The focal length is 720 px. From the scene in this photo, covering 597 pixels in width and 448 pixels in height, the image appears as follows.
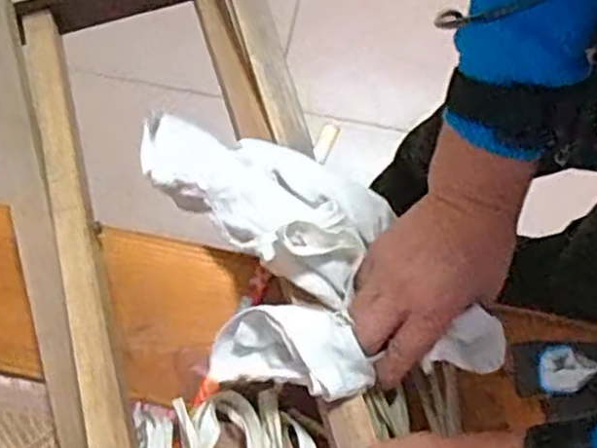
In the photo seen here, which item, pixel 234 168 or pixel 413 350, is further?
pixel 234 168

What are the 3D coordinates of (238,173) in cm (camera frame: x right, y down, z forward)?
(-4.4, -3.7, 52.6)

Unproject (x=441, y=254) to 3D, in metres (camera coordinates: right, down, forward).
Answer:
(0.085, 0.018, 0.432)

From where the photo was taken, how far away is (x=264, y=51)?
0.558 metres

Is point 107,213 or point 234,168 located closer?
point 234,168

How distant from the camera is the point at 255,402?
1.666ft

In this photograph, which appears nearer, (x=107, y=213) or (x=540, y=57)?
(x=540, y=57)

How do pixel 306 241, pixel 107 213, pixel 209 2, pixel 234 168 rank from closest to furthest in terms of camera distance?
pixel 306 241 → pixel 234 168 → pixel 209 2 → pixel 107 213

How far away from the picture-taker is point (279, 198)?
1.680 ft

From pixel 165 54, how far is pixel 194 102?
0.330 feet

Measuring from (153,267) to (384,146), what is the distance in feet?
2.546

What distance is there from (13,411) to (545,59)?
1.445 feet

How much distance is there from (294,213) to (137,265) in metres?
0.140

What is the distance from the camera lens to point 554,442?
0.375m

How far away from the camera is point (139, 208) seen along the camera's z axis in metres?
1.260

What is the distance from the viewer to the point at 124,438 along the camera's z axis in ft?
1.504

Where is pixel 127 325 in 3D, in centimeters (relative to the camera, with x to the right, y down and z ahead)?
(-13.0, 7.7, 54.4)

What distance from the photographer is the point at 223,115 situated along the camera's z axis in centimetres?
130.7

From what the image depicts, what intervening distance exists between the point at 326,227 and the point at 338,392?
11.0 cm

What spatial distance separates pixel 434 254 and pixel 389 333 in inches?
2.38

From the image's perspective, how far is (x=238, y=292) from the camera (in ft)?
1.813

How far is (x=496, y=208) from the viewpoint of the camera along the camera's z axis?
43.1 centimetres

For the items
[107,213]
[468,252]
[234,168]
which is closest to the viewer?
[468,252]
